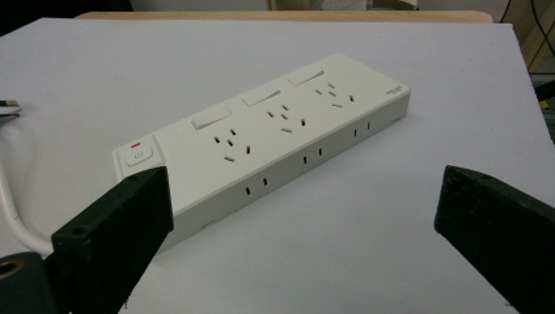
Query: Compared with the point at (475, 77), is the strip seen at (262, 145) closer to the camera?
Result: yep
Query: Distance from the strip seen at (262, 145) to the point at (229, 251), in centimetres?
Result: About 6.9 centimeters.
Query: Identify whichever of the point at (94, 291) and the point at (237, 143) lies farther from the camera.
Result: Farther: the point at (237, 143)
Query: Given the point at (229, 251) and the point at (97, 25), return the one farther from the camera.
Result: I'd go with the point at (97, 25).
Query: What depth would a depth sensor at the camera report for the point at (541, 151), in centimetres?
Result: That's 18.6 centimeters.
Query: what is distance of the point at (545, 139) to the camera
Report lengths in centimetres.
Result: Somewhere near 19.2 centimeters.
